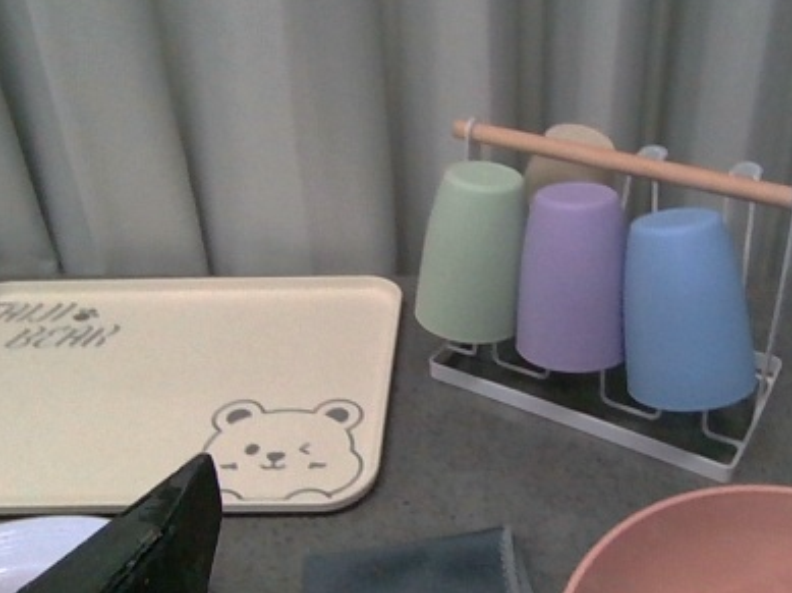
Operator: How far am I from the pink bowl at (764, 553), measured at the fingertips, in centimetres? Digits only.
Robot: 32.0
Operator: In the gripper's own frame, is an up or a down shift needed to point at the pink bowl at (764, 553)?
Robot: down
